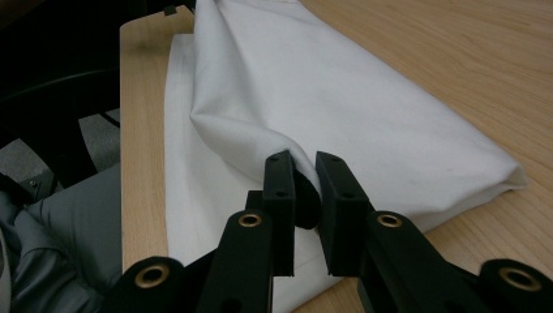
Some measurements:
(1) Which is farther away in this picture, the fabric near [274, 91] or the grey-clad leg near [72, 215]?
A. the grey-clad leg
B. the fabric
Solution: A.
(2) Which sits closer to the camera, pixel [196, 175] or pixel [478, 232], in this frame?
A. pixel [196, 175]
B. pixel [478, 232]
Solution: B.
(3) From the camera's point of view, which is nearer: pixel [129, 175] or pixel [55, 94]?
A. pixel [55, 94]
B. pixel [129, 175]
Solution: B.
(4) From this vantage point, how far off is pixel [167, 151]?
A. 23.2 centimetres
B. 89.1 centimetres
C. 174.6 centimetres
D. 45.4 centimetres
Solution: A.
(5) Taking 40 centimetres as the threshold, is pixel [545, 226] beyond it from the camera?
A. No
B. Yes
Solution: A.
